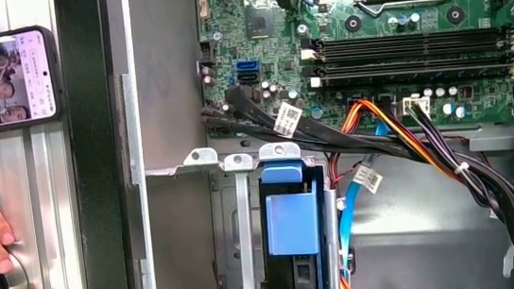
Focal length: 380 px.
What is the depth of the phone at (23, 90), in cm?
31.7
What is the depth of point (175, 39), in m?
0.254
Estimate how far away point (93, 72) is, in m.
0.144
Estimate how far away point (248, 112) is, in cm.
23.9
